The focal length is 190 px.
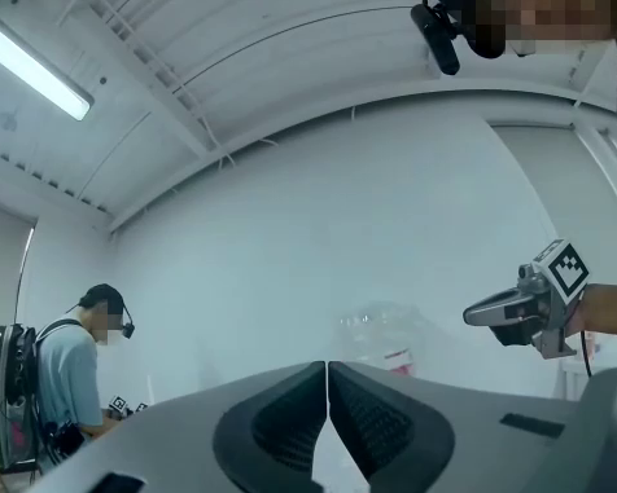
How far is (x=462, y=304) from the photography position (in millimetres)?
673

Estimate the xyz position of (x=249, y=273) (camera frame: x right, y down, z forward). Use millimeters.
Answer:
(-344, 155, 1116)

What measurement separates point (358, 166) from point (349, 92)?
1.918ft

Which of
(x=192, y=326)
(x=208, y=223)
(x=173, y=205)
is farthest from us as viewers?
(x=173, y=205)

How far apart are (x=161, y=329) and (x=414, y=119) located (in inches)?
91.96

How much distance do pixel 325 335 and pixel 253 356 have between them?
423 mm

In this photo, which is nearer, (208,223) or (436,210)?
(436,210)

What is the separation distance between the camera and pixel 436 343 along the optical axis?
0.659m

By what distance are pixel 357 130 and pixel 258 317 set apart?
1.337m

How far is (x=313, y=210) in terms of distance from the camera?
1.109 metres

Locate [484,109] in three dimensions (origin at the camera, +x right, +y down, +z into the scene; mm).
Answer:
(1251, -1070, 967)

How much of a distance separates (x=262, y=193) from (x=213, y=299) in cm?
75.4

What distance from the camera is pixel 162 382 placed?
1.080m

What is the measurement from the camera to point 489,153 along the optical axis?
0.842m

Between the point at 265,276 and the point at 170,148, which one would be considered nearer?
the point at 265,276

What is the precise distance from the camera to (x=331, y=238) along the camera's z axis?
1007 millimetres

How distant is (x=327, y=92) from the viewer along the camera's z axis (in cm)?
120.4

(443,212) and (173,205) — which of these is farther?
(173,205)

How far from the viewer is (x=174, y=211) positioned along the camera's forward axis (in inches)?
64.99

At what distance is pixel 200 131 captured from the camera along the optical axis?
1.350 meters

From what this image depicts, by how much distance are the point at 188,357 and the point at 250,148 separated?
162.5 centimetres

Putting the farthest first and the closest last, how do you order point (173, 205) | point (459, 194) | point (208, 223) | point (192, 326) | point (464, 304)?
1. point (173, 205)
2. point (208, 223)
3. point (192, 326)
4. point (459, 194)
5. point (464, 304)

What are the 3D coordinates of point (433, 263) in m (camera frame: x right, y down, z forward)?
(0.567, 0.069, 0.781)
